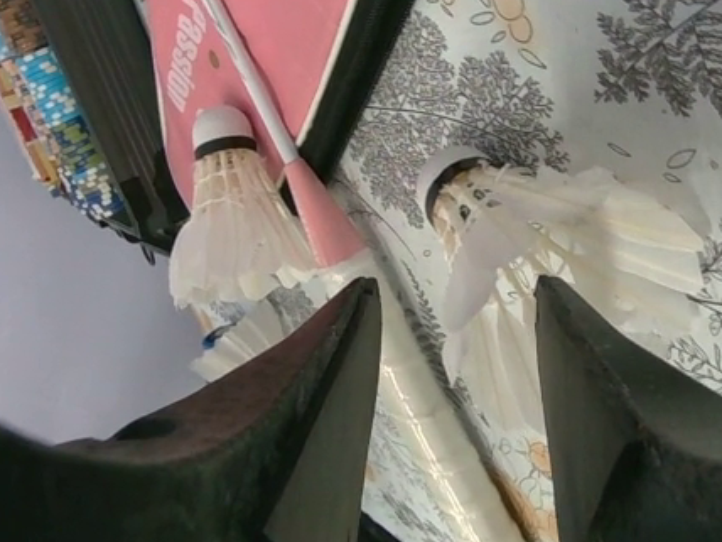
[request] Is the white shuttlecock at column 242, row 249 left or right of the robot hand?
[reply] left
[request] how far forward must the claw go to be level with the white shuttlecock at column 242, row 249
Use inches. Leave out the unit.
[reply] 3.6
